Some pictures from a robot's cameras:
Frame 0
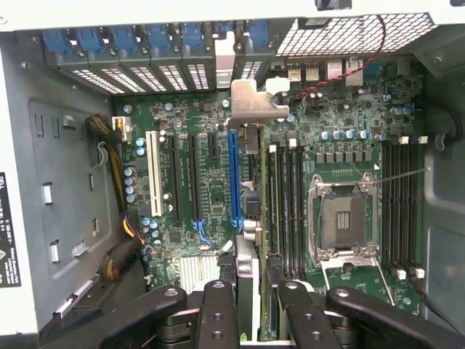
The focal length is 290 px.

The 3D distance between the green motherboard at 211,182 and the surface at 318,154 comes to 116 millimeters.
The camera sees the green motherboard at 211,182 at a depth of 301 millimeters.
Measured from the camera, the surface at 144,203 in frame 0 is 298 millimeters away.
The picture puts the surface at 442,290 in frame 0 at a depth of 293 millimeters.
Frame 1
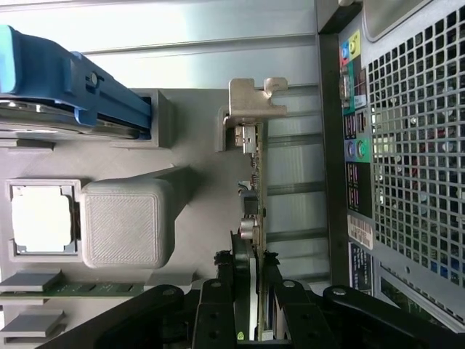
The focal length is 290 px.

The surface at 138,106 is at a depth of 162 millimeters.
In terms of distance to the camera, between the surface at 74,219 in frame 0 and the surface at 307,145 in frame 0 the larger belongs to the surface at 307,145 in frame 0.
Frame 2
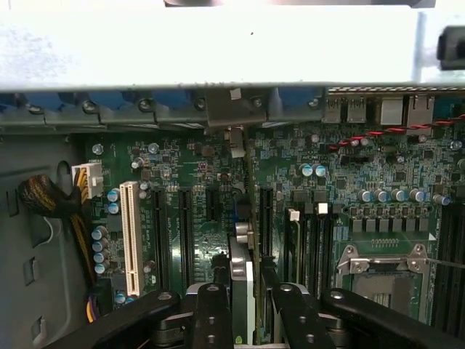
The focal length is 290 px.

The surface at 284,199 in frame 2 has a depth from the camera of 219 millimeters.
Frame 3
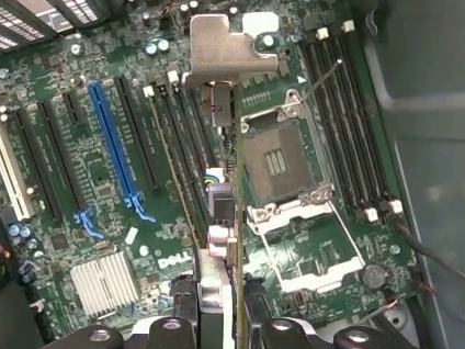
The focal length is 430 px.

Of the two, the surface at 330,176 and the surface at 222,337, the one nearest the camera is the surface at 222,337.
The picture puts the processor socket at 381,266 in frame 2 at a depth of 225 millimeters.
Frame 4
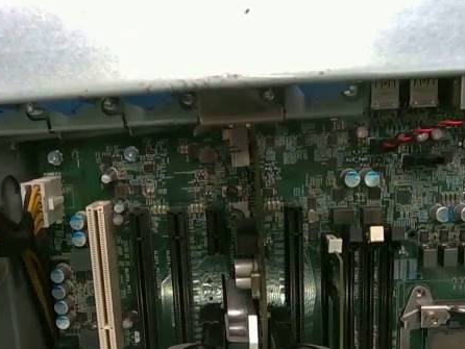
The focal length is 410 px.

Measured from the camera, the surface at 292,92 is 103 millimeters away.
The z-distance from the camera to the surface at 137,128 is 115 millimeters.
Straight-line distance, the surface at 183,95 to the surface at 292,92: 27 millimeters.
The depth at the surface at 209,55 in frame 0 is 186 millimeters.
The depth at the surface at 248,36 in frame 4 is 63 millimeters.
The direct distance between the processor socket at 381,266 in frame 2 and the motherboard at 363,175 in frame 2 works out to 75 millimeters.
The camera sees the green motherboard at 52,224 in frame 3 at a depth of 328 millimeters.
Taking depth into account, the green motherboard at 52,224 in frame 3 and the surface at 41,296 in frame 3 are 59 millimeters apart.
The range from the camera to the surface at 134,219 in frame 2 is 209 millimeters.
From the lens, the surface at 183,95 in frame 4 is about 104 millimeters away.
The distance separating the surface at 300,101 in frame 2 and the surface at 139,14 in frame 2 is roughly 58 millimeters.
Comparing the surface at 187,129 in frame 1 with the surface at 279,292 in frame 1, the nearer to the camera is the surface at 279,292 in frame 1.
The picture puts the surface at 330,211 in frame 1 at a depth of 225 millimeters.
